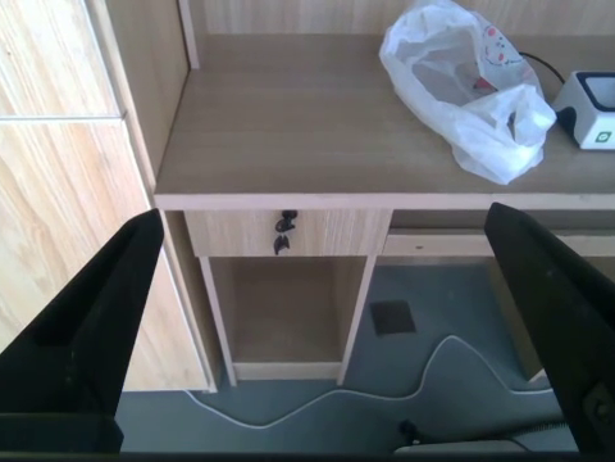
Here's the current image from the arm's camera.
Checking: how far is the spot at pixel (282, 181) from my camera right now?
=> The camera is 55 centimetres from the spot at pixel (282, 181).
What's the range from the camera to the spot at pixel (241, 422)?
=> About 98 centimetres.
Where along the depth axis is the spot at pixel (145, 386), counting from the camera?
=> Estimated at 92 centimetres.
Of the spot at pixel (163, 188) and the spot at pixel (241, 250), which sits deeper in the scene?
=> The spot at pixel (241, 250).
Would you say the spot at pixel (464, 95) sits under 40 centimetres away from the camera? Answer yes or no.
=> no
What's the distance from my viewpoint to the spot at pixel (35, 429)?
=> Roughly 6 centimetres.
